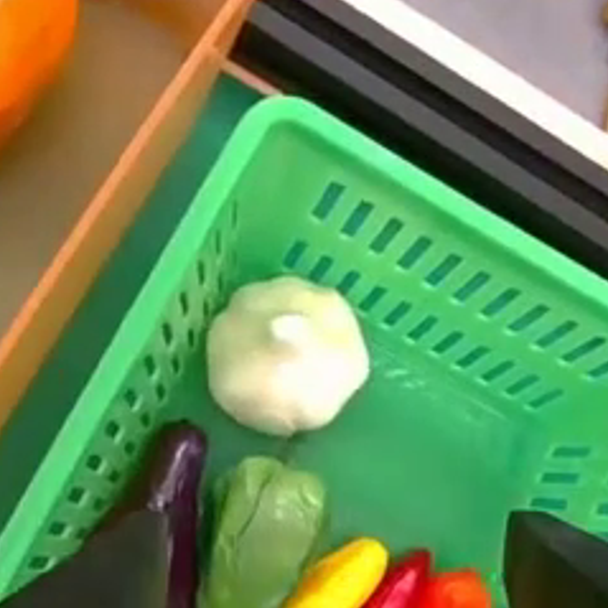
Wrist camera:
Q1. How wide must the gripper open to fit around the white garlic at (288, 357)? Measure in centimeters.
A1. 3.6

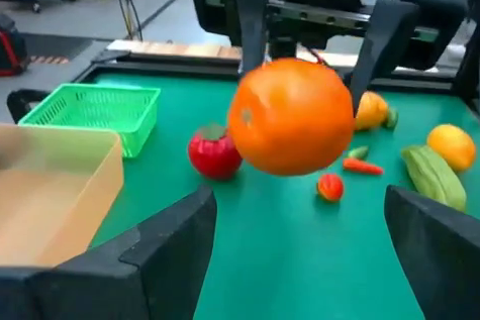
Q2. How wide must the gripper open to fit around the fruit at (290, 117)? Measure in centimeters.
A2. 7.1

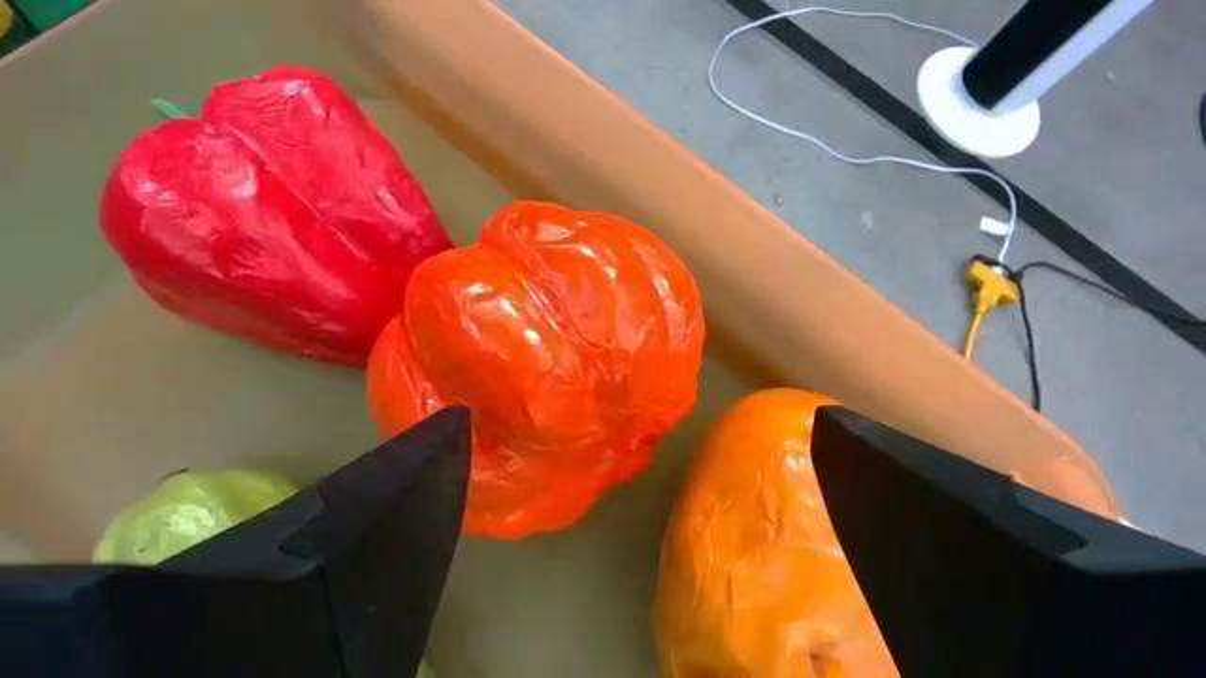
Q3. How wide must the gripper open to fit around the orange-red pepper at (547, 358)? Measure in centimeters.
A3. 5.8

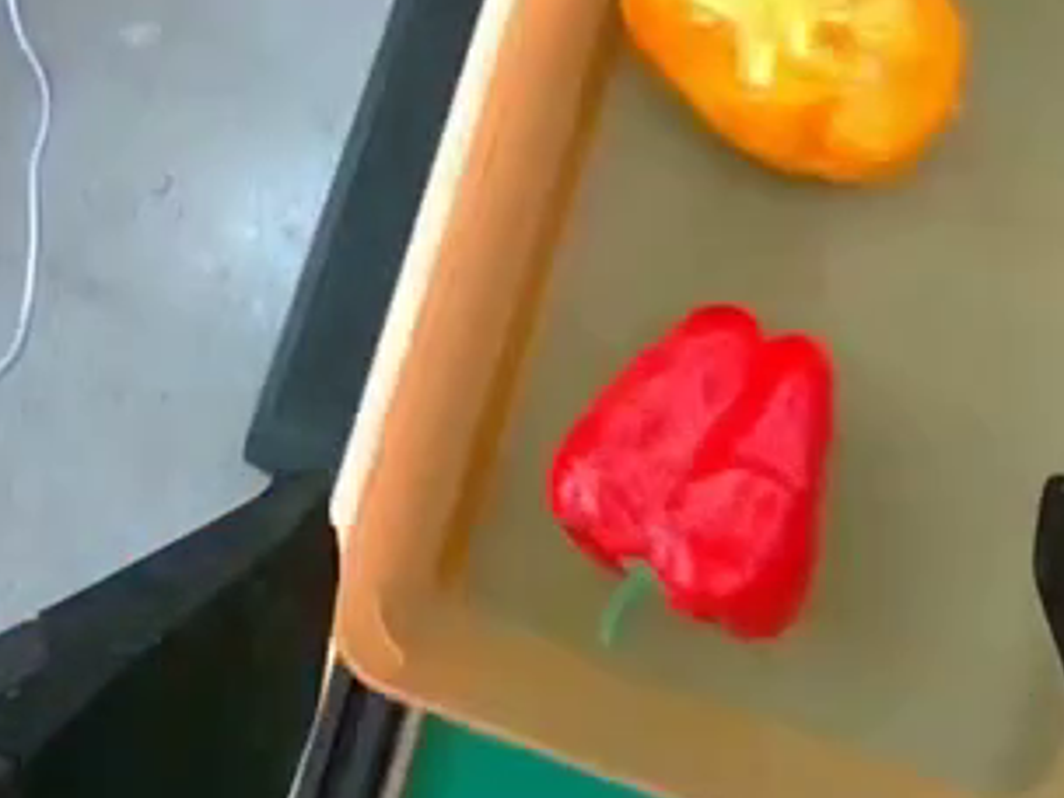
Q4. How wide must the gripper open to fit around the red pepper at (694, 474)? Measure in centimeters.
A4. 5.7

